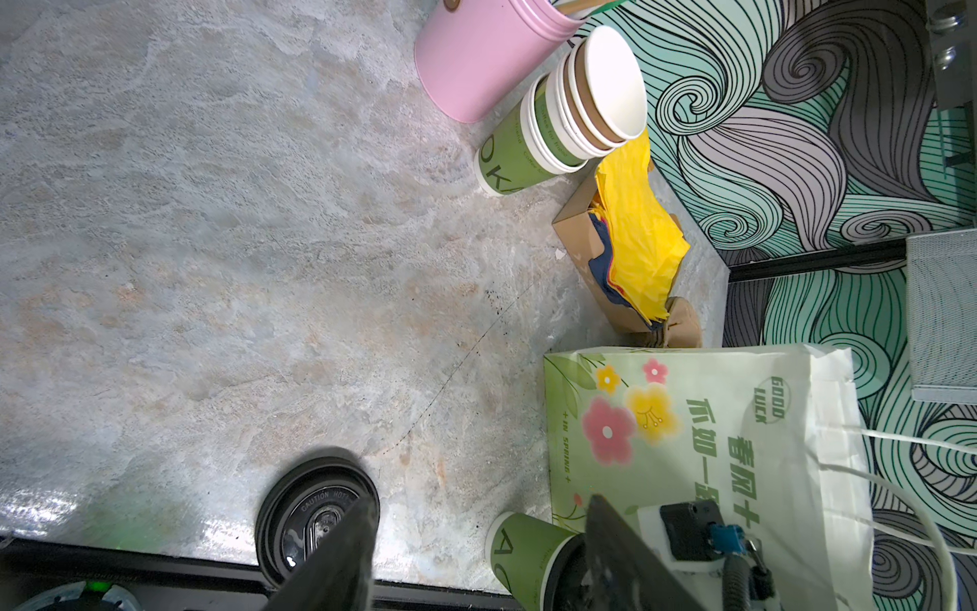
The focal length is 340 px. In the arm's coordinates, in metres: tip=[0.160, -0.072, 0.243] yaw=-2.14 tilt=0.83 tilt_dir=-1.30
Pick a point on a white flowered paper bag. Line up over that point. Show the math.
White flowered paper bag: at (673, 425)
Spot straight below the gripper: (316, 405)
Offset right in the picture ≈ 0.272 m
Offset up in the picture ≈ -0.022 m
Picture right, in the arm's axes = (cos(yaw), sin(yaw)) = (cos(-2.14), sin(-2.14)) = (-0.539, -0.842)
Picture up, in the arm's axes = (-sin(yaw), cos(yaw)) = (0.842, -0.539)
Move = offset right × picture right + offset up × picture up = 0.272 × (-0.539, -0.842) + (-0.022) × (0.842, -0.539) = (-0.165, -0.217) m
Goal = tip + move = (0.160, -0.072) + (-0.165, -0.217) = (-0.005, -0.289) m
Distance to move = √((-0.165)² + (-0.217)²) = 0.273 m
Lined up already (within 0.02 m)? 0.273 ≥ 0.02, so no
